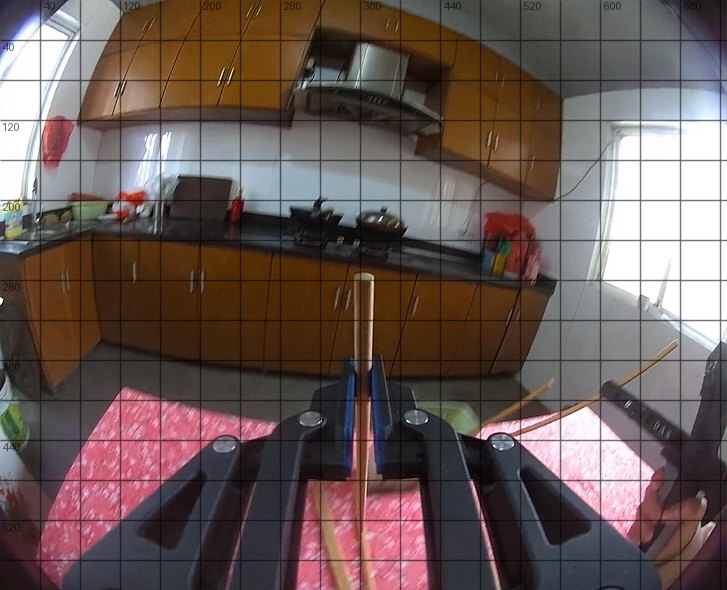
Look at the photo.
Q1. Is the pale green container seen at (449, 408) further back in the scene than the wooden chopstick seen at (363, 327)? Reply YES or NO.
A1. YES

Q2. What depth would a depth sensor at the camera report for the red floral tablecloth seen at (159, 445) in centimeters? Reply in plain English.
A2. Maybe 30.4 centimeters.

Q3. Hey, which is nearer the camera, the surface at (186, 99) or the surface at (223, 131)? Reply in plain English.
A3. The surface at (186, 99) is closer.

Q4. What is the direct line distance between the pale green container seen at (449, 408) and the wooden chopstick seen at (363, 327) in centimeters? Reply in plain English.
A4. My estimate is 32.9 centimeters.

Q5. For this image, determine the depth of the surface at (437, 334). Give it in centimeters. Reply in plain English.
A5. 165.4 centimeters, roughly.

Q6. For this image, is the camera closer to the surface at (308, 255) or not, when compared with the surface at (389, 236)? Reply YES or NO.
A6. YES

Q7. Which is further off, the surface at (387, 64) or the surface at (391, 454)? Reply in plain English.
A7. The surface at (387, 64) is further.

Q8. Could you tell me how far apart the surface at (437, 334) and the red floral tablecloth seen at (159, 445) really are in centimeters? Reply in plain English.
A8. Just about 155.8 centimeters.

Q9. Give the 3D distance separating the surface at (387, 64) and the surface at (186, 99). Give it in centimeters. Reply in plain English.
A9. roughly 121.2 centimeters

